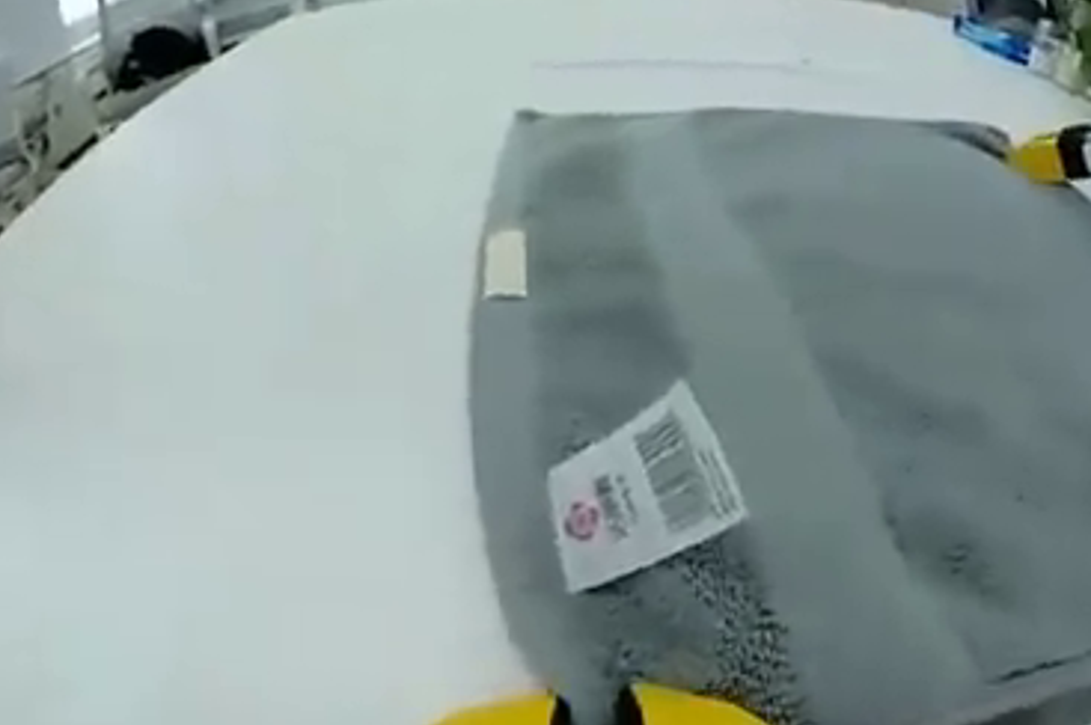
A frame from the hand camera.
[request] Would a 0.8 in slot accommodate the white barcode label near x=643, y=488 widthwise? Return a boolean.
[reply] false
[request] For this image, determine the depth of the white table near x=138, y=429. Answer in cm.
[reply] roughly 17.1 cm
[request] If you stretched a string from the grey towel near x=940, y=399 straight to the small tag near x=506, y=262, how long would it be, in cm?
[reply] roughly 16.2 cm
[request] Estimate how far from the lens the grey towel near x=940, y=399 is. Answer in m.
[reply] roughly 0.174 m
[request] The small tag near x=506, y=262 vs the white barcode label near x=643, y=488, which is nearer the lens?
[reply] the white barcode label
